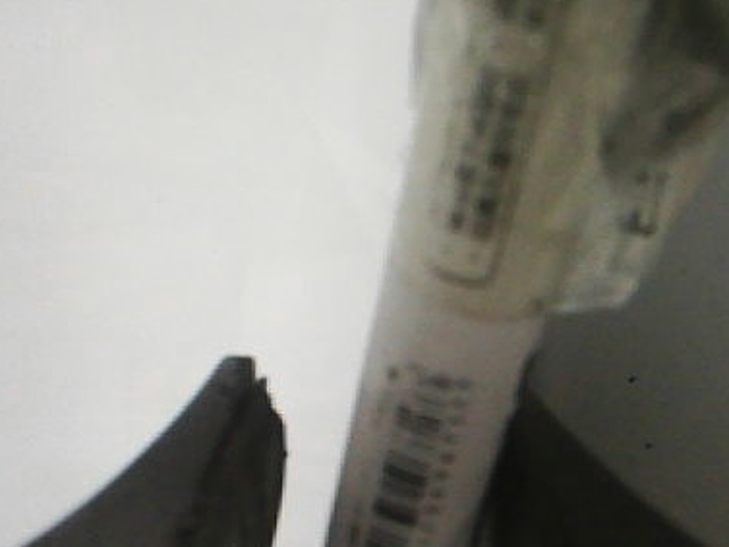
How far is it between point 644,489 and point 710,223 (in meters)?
0.28

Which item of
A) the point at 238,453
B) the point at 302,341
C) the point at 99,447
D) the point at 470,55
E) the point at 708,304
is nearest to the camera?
the point at 470,55

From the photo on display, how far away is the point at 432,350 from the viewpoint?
7.8cm

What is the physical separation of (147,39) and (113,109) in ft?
0.09

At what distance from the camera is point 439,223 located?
73 mm

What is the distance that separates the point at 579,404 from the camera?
1.02 meters

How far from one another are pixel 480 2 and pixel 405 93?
1.045 feet

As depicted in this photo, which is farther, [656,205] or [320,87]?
[320,87]

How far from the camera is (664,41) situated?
69 mm

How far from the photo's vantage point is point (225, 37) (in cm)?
33.3

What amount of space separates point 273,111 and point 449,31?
0.28 metres

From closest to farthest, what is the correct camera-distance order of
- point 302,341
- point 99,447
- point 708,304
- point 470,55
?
point 470,55 → point 99,447 → point 302,341 → point 708,304

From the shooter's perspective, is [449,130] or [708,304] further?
[708,304]

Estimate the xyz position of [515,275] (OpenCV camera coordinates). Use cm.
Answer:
(1.2, 0.0, 7.4)

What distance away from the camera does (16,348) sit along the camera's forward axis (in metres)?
0.29

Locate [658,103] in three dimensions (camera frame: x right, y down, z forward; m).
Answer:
(0.023, -0.013, 0.073)

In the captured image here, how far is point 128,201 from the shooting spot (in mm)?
310

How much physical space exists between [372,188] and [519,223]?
29.7 cm

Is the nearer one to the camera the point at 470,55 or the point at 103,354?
the point at 470,55

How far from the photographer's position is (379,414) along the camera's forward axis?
0.08m

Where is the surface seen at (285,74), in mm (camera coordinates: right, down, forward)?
(-29, -74, 347)

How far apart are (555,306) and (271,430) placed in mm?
44

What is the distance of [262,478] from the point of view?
0.344 feet
